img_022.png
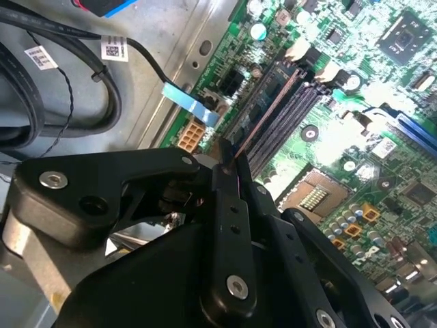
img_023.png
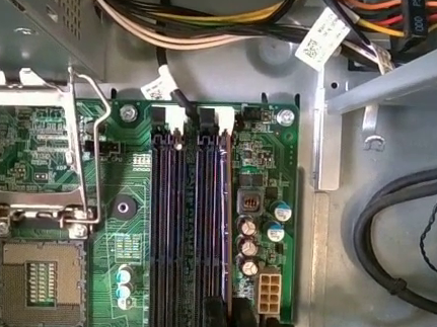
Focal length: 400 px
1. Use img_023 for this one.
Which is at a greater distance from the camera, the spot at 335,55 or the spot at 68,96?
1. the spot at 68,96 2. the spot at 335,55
2.
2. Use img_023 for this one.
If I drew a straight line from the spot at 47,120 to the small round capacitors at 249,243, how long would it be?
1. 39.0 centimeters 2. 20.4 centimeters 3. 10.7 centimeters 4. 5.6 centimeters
3.
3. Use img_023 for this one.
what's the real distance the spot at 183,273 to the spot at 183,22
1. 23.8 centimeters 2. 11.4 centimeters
2.
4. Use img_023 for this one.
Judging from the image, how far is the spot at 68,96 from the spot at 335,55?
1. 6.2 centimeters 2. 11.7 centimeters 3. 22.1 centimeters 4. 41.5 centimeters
2.
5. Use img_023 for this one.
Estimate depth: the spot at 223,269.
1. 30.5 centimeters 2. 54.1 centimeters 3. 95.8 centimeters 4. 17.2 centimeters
4.
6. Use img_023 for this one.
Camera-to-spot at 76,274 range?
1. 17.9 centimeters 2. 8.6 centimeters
1.
